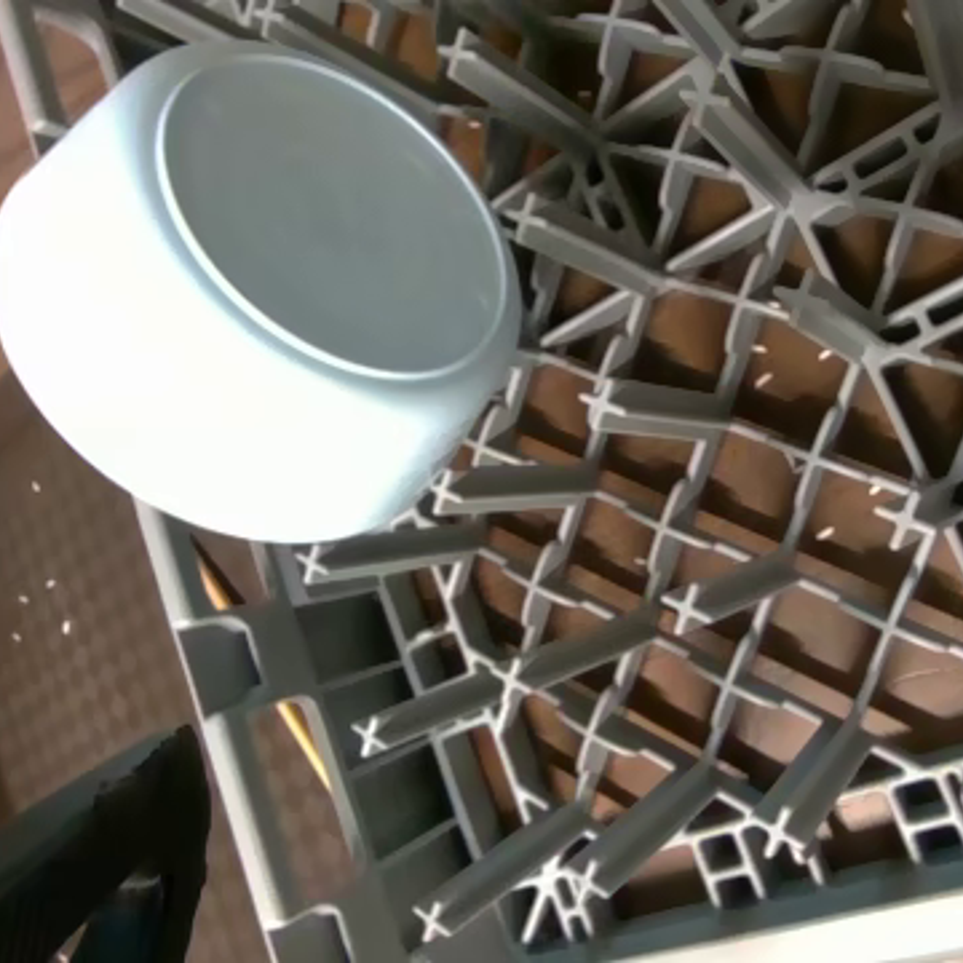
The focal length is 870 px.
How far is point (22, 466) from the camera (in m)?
0.47
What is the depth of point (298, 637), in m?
0.29
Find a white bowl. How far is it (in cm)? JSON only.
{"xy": [252, 284], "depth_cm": 16.1}
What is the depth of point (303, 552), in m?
0.30
